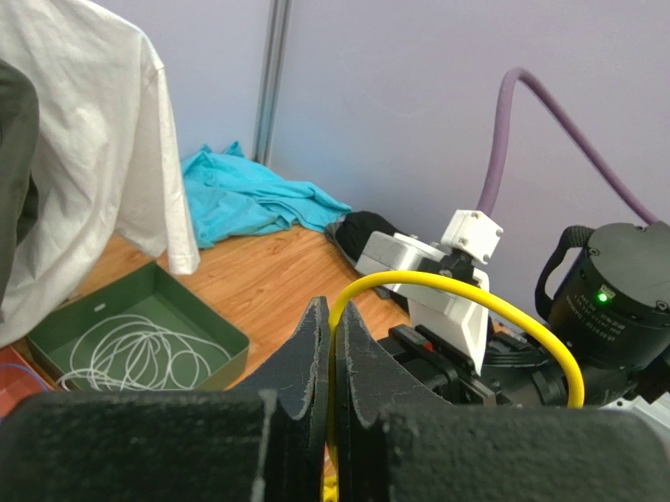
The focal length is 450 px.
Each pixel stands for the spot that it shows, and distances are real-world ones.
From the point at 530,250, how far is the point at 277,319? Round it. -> around 0.45 m
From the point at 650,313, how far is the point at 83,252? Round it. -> around 0.48 m
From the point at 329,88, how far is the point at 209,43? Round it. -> around 0.23 m
